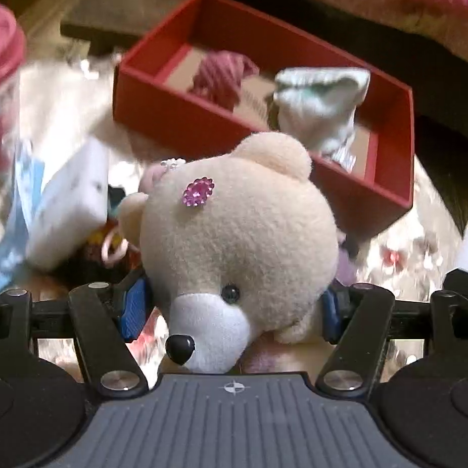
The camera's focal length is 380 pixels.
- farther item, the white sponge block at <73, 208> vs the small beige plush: white sponge block
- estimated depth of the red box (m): 0.321
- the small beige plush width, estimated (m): 0.058
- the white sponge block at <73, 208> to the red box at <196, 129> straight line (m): 0.148
